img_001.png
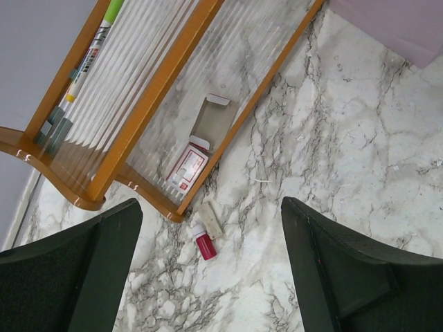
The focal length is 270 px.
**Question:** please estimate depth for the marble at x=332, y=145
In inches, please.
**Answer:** ~14.3 inches

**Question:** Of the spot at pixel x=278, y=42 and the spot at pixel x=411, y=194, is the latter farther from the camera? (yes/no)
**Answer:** no

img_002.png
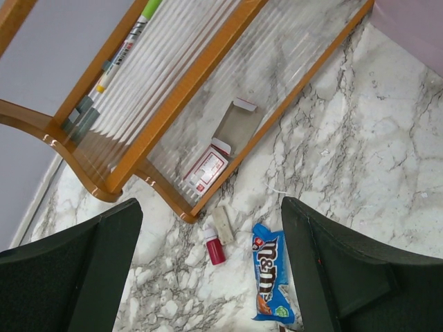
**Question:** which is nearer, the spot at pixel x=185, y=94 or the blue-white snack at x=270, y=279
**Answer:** the spot at pixel x=185, y=94

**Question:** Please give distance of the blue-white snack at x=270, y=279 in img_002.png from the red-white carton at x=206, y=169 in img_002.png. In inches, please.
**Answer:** ~6.8 inches

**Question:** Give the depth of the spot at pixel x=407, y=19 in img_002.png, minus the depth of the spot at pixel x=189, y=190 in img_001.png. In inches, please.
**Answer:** -4.0 inches

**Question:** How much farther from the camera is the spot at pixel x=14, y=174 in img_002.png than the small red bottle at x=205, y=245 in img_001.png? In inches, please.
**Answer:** 5.3 inches

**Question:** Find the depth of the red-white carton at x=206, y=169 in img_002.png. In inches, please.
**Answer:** ~15.8 inches

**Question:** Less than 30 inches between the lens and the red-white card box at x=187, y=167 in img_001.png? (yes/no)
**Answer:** yes

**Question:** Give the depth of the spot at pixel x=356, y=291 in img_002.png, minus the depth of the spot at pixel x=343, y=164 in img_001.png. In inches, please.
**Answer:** -11.3 inches

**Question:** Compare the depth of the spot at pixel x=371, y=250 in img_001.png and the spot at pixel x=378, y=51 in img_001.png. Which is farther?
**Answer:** the spot at pixel x=378, y=51 in img_001.png

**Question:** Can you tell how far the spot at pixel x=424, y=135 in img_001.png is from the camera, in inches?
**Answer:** ~13.0 inches

